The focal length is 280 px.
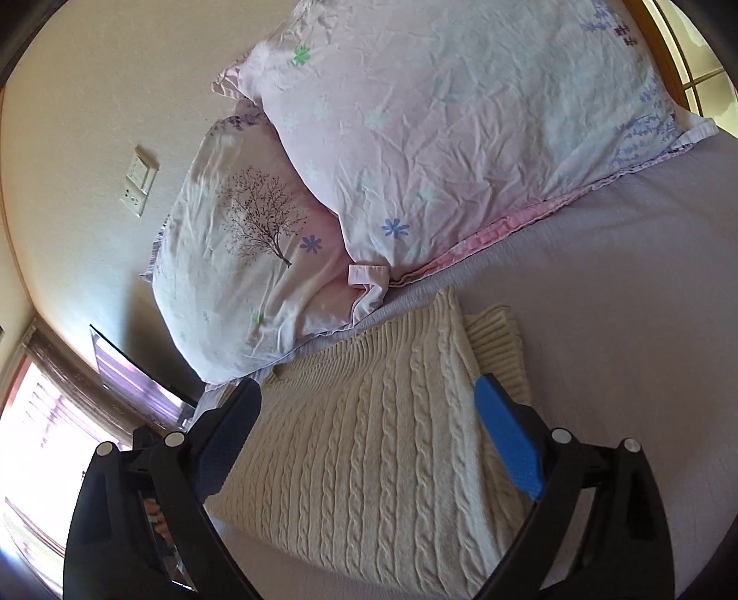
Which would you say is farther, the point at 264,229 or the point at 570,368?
the point at 264,229

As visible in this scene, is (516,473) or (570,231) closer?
(516,473)

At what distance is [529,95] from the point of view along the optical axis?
0.145 metres

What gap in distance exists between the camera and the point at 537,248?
0.690 feet

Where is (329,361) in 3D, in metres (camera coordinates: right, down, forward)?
(-0.043, 0.070, 0.331)

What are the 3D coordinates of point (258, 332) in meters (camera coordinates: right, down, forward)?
(-0.161, 0.046, 0.403)

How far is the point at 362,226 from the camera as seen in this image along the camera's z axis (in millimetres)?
280

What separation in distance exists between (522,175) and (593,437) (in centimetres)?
20.4

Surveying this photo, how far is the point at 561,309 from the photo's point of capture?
16.6 cm

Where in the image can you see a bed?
[623,277]

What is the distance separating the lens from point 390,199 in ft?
0.804

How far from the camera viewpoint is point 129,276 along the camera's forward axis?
69.0 cm

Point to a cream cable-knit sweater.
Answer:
[369, 439]

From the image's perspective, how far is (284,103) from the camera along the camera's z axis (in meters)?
0.243

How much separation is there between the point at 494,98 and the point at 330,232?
0.810 feet

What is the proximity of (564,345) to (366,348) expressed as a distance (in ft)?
0.629

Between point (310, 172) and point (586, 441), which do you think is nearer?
point (586, 441)

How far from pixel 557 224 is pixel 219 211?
0.397 meters

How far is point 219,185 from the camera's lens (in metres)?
0.324
